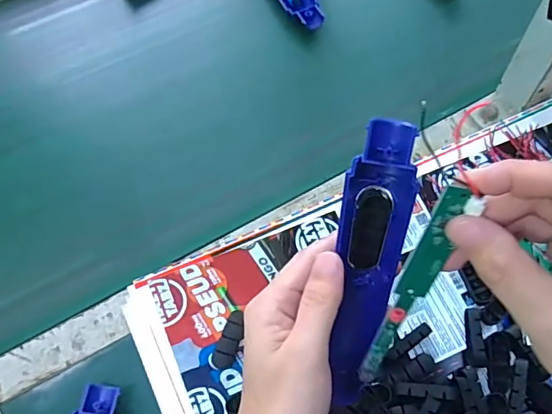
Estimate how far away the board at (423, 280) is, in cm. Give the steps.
Edges: (477, 194), (359, 375)
Physical size ≈ 11.3 cm
Apparent size = √((477 − 359)² + (375 − 194)²) = 216 px
Focal length ≈ 490 px
Distance = focal length × physical size / apparent size = 490 × 11.3 / 216 = 25.6 cm
